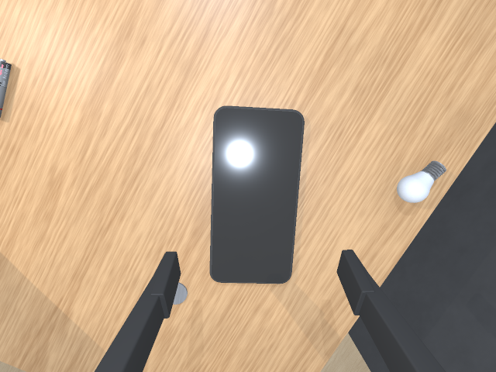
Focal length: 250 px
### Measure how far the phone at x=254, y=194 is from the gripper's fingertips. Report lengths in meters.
Something like 0.075 meters.

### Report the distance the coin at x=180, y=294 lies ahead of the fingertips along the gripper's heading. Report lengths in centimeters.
Something like 4.5 centimeters.

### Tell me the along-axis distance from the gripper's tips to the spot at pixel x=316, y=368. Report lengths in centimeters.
It's 1.9 centimeters.

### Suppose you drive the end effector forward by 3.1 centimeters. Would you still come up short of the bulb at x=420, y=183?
yes

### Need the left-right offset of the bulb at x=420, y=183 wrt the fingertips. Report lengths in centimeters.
Probably 13.9 centimeters right.

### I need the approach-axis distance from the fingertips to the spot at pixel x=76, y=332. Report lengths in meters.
The spot at pixel x=76, y=332 is 0.031 meters ahead.

